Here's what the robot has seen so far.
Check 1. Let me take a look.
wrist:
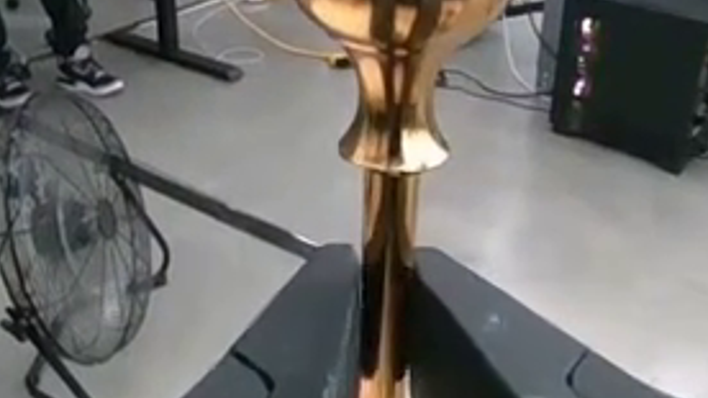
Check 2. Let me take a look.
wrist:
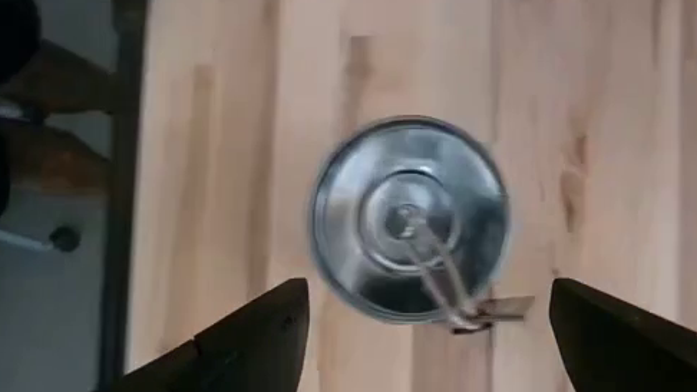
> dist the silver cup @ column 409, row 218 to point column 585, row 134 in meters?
I'd say 0.13m.
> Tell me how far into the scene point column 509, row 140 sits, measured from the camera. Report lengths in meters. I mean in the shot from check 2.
It's 0.25m away.
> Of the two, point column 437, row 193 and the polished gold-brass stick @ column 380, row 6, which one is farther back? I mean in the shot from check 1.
Point column 437, row 193 is further.
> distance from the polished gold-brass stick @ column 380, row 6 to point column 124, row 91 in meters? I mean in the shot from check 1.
I get 3.22m.
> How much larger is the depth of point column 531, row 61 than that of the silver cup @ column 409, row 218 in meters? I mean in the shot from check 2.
by 0.08m
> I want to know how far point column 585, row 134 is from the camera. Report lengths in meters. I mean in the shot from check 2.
0.23m or so.
